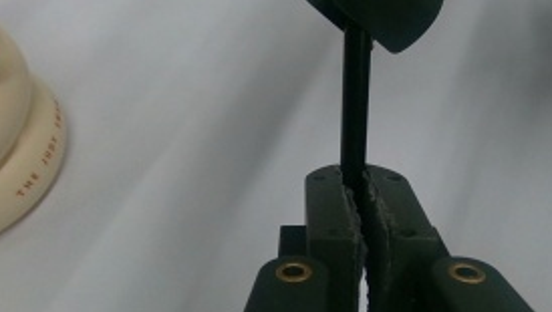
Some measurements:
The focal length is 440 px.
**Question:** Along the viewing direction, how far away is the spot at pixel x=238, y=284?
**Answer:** From the viewpoint of this photo, the spot at pixel x=238, y=284 is 19.7 cm away.

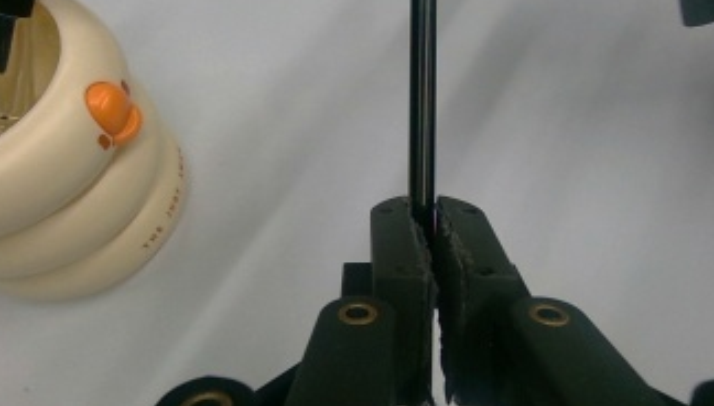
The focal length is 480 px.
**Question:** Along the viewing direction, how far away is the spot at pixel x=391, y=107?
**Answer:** From the viewpoint of this photo, the spot at pixel x=391, y=107 is 27.7 cm away.

